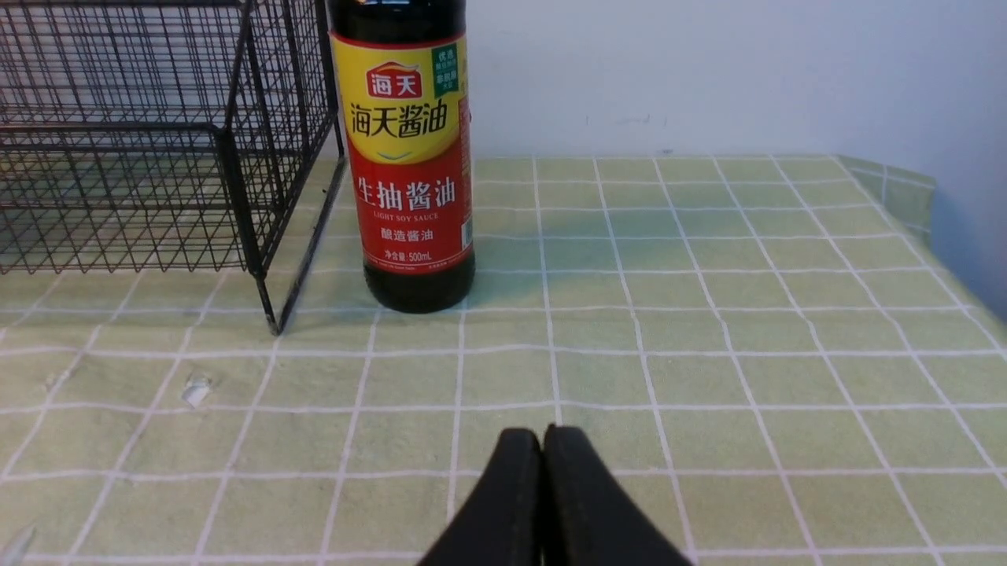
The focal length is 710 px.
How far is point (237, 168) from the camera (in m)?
0.32
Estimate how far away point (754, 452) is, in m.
0.32
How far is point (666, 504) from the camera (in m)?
0.30
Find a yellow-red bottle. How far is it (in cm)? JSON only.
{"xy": [410, 156], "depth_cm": 33.3}
